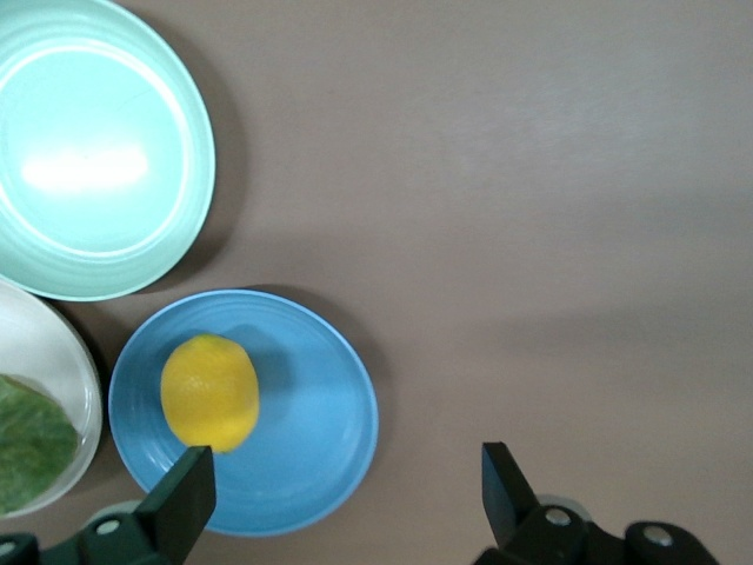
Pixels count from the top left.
[request] If the gripper heads right from where it is now, is it moving toward the mint-green plate at (108, 146)?
A: No B: Yes
[reply] A
[request] Which of the blue plate at (307, 453) and the lemon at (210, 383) is the more distant one from the gripper's fingertips?
A: the lemon B: the blue plate
[reply] B
[request] Based on this camera view, which vertical direction (up or down) moves the gripper away from the mint-green plate at (108, 146)?
A: down B: up
[reply] A
